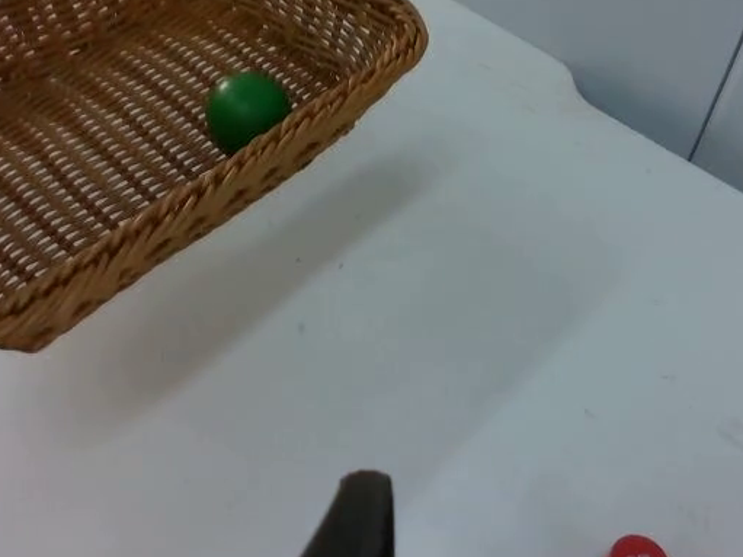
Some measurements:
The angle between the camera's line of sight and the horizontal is 49 deg.
